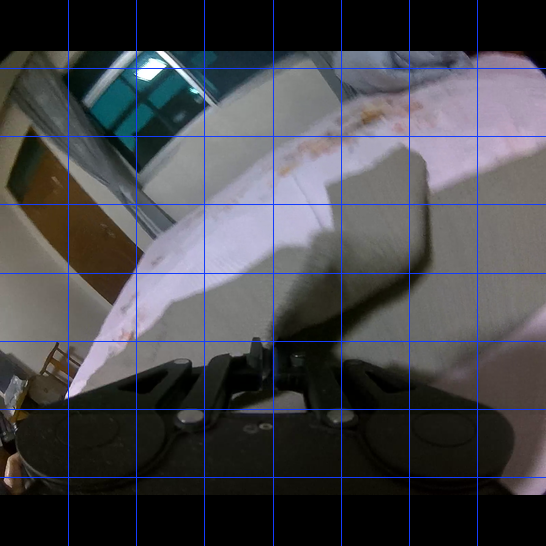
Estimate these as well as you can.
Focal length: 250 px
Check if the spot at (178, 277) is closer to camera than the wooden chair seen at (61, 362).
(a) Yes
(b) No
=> a
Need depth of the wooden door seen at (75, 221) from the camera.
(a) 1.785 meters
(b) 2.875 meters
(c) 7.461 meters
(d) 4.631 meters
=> a
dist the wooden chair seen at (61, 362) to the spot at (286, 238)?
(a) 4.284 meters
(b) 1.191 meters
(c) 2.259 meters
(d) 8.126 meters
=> c
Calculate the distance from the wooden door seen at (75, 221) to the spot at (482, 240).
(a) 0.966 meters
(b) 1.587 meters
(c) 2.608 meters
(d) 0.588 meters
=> c
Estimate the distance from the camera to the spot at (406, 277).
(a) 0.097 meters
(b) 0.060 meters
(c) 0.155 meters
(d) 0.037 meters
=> c
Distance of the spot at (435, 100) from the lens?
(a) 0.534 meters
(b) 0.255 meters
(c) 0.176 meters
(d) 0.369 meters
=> d
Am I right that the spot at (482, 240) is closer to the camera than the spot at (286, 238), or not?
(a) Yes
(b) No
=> a
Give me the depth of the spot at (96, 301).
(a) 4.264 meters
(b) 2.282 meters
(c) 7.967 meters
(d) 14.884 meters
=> b
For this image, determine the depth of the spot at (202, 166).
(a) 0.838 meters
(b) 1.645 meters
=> b
